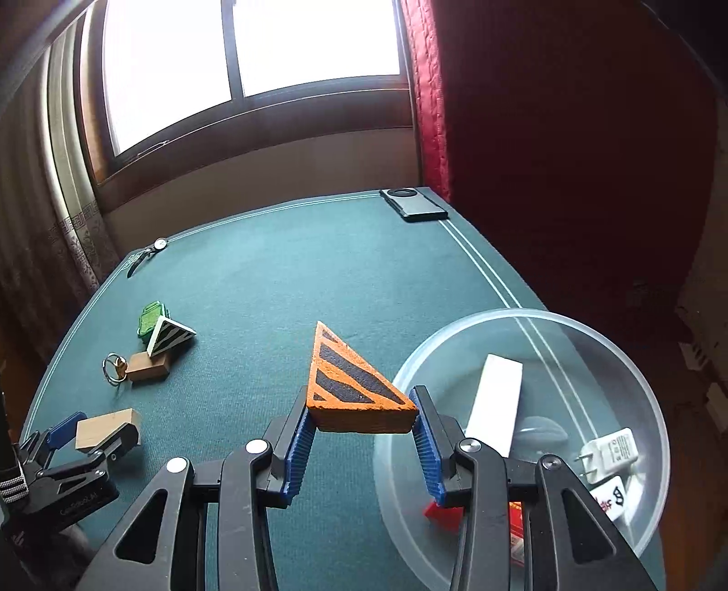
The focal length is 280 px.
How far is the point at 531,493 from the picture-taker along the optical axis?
0.200ft

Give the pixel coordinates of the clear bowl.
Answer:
[523,316]

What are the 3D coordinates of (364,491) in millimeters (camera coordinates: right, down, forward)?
(-1, 107, 152)

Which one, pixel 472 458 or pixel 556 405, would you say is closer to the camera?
pixel 472 458

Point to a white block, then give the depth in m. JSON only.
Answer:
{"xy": [496, 405], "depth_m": 0.169}

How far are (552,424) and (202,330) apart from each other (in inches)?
13.45

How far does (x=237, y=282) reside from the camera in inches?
13.05

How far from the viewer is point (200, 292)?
1.075 ft

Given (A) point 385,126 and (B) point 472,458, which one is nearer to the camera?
(B) point 472,458

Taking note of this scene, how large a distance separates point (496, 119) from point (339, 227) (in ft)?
1.18

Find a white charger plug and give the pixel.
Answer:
(610,453)

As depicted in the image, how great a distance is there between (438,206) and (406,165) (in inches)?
11.88

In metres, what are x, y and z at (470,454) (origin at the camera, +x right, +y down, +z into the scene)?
(0.031, 0.040, 0.073)

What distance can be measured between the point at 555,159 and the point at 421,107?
0.31 m

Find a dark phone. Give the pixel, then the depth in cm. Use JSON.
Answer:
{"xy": [414, 205], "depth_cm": 45.2}

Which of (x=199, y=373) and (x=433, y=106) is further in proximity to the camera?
(x=433, y=106)

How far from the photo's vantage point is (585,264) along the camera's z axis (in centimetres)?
60.0

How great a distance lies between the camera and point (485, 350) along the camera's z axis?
216 mm

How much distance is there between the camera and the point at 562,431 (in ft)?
0.52

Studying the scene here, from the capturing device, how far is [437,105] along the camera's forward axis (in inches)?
15.55

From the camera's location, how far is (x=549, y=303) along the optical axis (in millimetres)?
667
